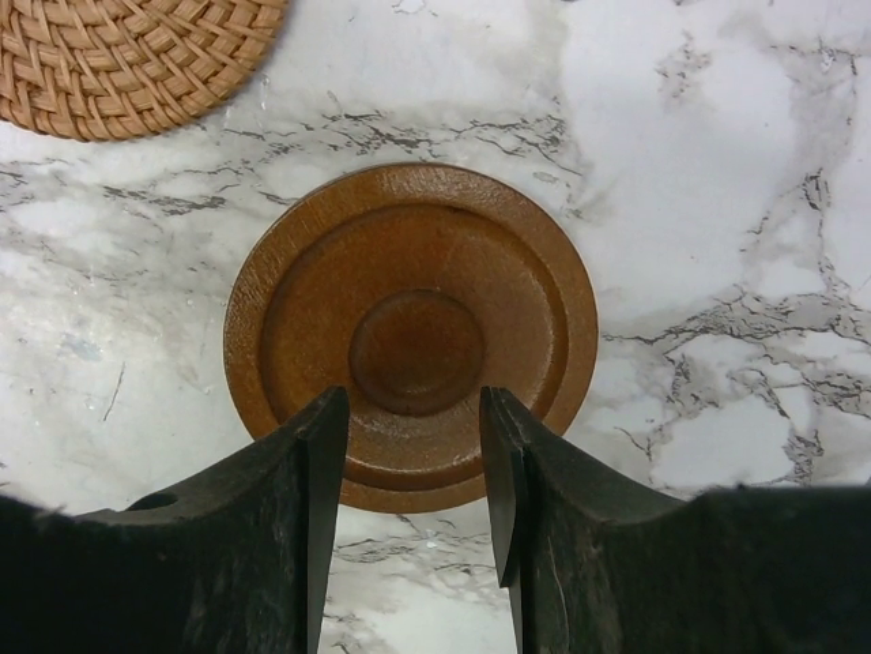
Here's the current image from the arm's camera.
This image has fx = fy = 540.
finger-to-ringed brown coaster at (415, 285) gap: 0.031 m.
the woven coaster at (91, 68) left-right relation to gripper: Left.
